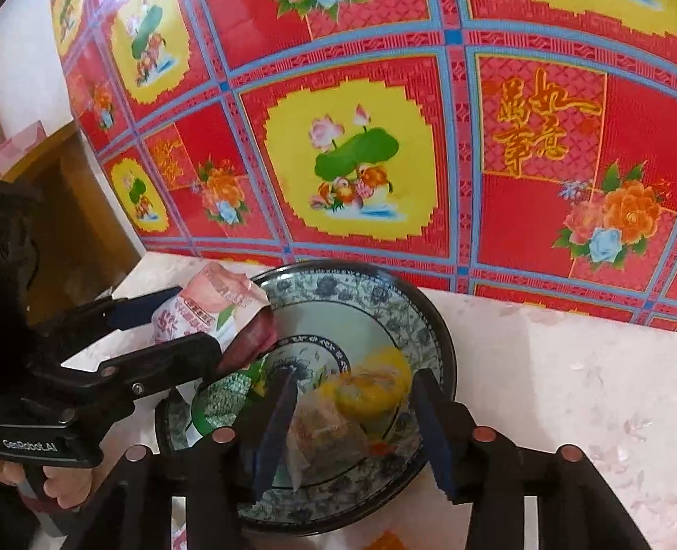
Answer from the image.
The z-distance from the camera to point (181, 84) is 0.181 m.
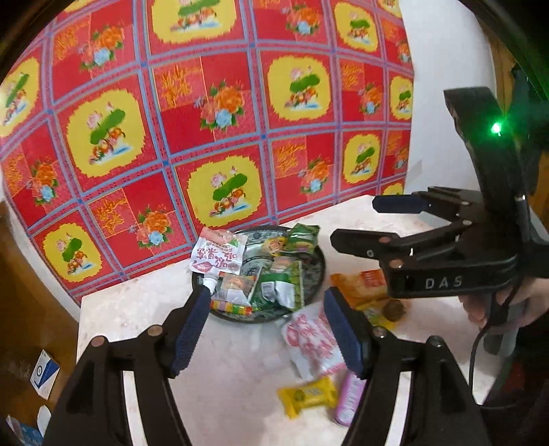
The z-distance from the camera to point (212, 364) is 0.183 m.
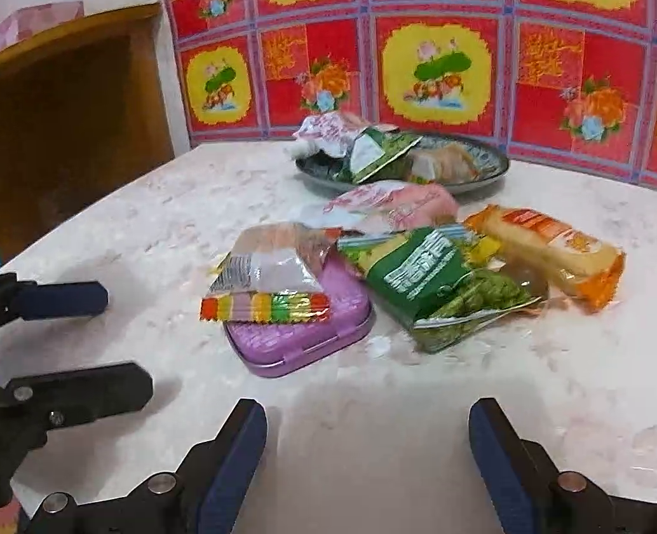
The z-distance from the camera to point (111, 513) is 0.064 m.
